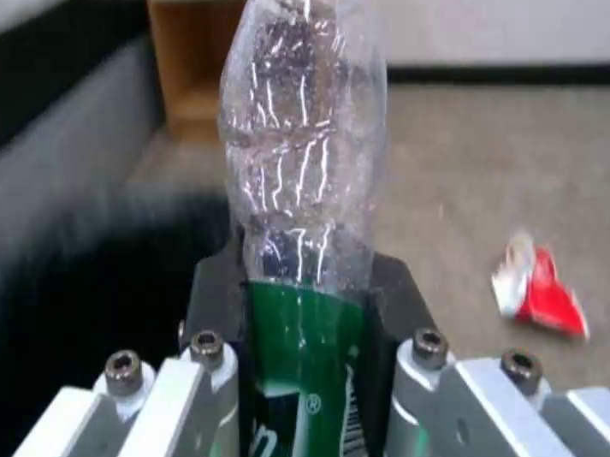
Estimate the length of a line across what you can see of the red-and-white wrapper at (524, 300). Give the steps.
Actual size ~ 9.1 cm
Edge pixels: (502, 313), (560, 281)
Size in pixels = sqrt((560 - 502)**2 + (313 - 281)**2) = 66 px
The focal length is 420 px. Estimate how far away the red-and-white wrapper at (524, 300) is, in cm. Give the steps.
Depth = focal length * actual size / size in pixels = 420 * 9.1 / 66 = 57.9 cm
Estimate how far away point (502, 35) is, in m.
1.035
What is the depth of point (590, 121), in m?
0.938
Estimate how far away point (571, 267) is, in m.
0.658
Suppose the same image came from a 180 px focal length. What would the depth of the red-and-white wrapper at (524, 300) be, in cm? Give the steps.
Depth = focal length * actual size / size in pixels = 180 * 9.1 / 66 = 24.8 cm
